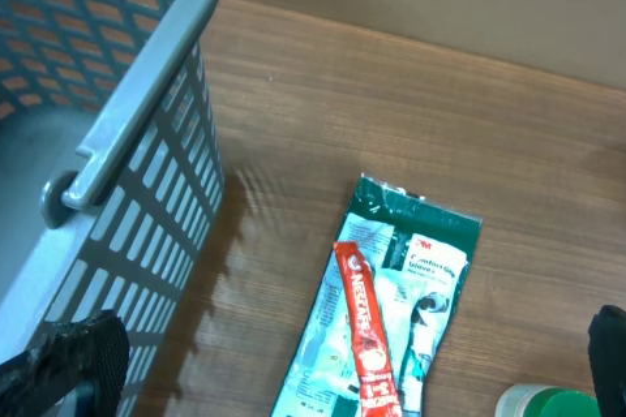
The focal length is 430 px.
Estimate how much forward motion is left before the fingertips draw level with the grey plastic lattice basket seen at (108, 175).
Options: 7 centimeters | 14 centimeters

7 centimeters

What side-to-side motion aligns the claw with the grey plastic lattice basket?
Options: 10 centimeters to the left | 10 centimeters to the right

10 centimeters to the left

